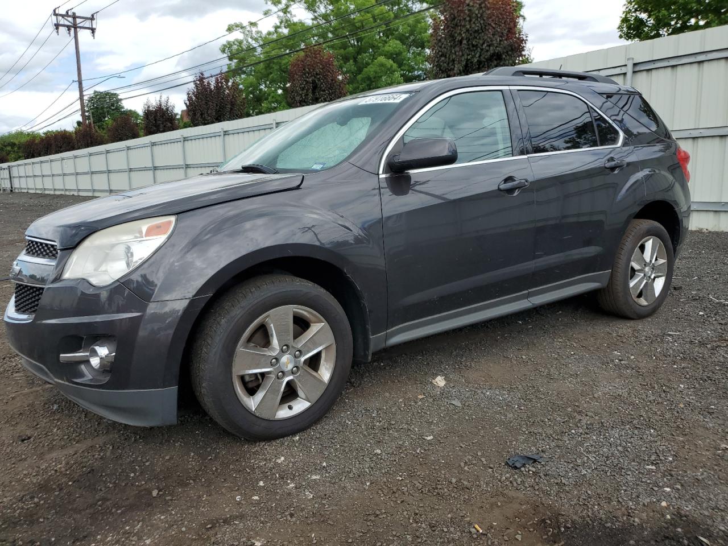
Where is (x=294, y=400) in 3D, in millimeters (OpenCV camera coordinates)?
(-343, 626, 2865)

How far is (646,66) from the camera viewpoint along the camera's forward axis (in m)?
8.80

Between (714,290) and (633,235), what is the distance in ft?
5.37

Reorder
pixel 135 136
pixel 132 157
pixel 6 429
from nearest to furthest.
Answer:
pixel 6 429 < pixel 132 157 < pixel 135 136

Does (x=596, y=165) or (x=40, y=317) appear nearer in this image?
(x=40, y=317)

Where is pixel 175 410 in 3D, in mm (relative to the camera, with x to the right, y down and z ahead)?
(-837, 613, 2584)

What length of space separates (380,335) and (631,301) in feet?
7.48

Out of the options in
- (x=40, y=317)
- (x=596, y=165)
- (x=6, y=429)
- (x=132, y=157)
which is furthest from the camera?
(x=132, y=157)

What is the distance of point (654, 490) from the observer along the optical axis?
92.0 inches

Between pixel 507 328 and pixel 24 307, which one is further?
pixel 507 328

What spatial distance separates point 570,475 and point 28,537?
2.16 m

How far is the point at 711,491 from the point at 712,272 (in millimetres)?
4356

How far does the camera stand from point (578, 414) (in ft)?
9.92

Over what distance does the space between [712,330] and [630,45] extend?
6349mm

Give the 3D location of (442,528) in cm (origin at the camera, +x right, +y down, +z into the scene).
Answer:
(29, 95, 217)

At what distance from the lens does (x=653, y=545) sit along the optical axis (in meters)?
2.01

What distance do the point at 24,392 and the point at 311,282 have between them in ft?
6.81

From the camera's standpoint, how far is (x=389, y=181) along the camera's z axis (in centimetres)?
307

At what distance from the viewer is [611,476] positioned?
2.45 metres

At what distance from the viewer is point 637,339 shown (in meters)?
4.10

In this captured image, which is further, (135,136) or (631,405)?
(135,136)

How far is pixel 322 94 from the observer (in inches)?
656

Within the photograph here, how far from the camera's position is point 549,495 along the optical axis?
2.35 m
